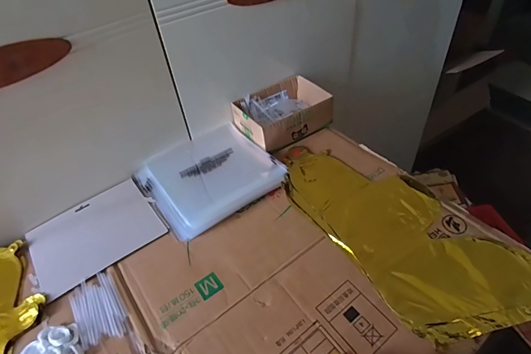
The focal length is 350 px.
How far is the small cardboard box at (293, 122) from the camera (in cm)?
74.1
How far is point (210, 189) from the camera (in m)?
0.65
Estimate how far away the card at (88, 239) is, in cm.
58.9
